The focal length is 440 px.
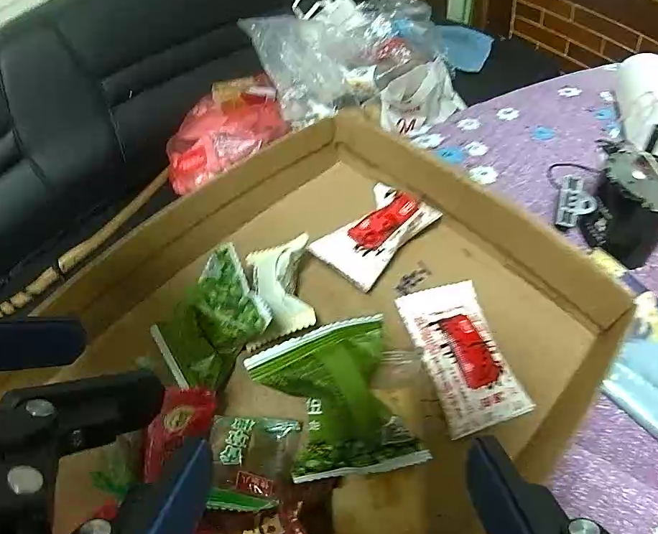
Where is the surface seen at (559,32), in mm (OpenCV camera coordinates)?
(576, -623, 908)

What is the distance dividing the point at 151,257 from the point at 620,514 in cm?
25.9

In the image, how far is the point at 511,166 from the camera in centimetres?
28.8

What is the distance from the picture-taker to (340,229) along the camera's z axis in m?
0.222

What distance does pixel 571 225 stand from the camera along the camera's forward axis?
24.2 cm

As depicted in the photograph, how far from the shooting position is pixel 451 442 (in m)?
0.164

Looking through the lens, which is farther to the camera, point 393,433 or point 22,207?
point 22,207

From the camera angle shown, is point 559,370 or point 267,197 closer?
point 559,370

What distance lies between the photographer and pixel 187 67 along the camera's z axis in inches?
34.46

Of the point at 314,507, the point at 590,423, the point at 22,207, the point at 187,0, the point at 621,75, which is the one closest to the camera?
the point at 314,507

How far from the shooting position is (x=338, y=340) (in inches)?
6.12

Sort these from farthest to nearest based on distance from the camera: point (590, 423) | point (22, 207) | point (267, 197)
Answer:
point (22, 207)
point (267, 197)
point (590, 423)

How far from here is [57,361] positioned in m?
0.136

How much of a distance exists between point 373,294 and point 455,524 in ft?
0.366

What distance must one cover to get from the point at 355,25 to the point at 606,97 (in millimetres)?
679

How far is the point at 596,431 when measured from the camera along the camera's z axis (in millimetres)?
168

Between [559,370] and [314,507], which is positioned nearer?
[314,507]

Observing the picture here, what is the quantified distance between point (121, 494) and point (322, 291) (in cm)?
13.2

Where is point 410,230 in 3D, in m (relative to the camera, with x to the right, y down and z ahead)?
(0.041, -0.019, 0.220)

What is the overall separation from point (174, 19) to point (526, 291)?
95.0 centimetres

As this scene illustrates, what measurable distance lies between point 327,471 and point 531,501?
83 mm

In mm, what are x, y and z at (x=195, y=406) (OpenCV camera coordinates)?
(-55, 56, 169)

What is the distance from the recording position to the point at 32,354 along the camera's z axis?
0.127 meters
